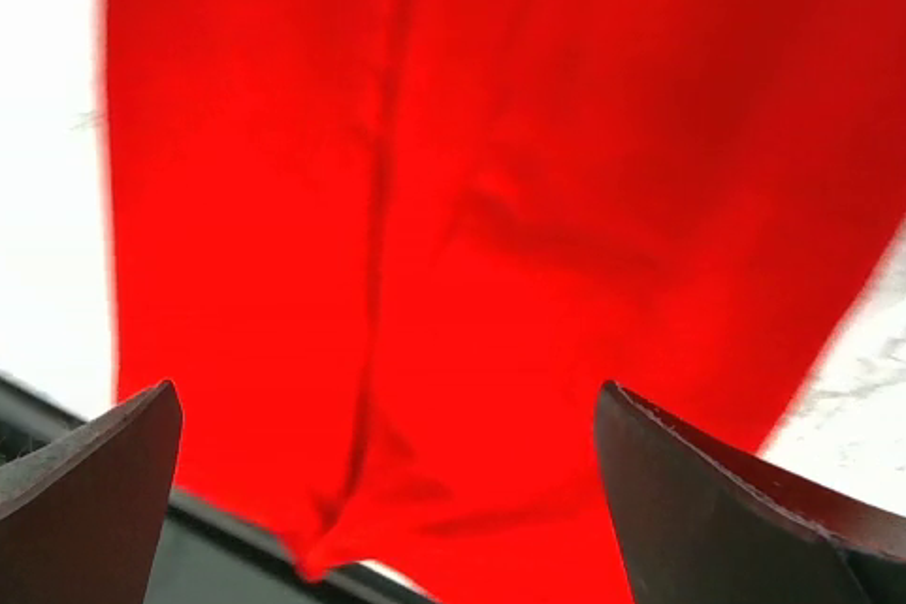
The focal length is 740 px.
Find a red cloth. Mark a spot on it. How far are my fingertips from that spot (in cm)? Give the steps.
Where the fingertips would meet: pixel (384, 405), depth ≈ 14.9 cm
Red cloth: pixel (486, 132), depth ≈ 21.6 cm
Ahead = object depth - fingertip depth = 21.6 - 14.9 = 6.7 cm
Right of the fingertips ≈ 2.9 cm
Down from the fingertips ≈ -7.1 cm
Total distance = sqrt(ahead^2 + right^2 + down^2) = sqrt(6.7^2 + 2.9^2 + (-7.1)^2) = 10.2 cm
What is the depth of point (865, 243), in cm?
18.9
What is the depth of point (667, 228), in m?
0.207
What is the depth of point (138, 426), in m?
0.126
